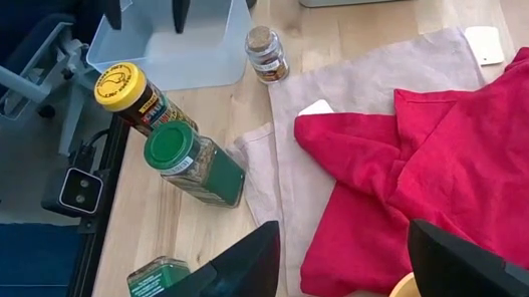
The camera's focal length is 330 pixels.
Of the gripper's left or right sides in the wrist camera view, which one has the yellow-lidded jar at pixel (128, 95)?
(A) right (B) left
B
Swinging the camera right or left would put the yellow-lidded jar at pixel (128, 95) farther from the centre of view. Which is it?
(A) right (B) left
A
